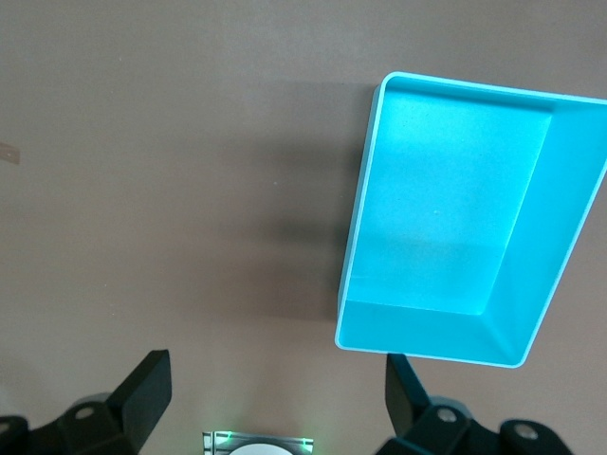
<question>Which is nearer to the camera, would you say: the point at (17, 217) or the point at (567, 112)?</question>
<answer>point at (567, 112)</answer>
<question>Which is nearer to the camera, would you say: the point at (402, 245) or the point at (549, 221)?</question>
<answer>point at (549, 221)</answer>
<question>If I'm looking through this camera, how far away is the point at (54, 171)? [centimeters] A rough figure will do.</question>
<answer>48</answer>
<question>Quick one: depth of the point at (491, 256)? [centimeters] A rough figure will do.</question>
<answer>51</answer>
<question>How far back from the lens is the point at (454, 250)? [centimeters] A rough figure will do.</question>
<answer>51</answer>
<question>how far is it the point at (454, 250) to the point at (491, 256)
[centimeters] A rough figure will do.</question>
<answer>5</answer>
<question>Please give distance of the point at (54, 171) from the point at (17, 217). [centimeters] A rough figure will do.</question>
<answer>10</answer>
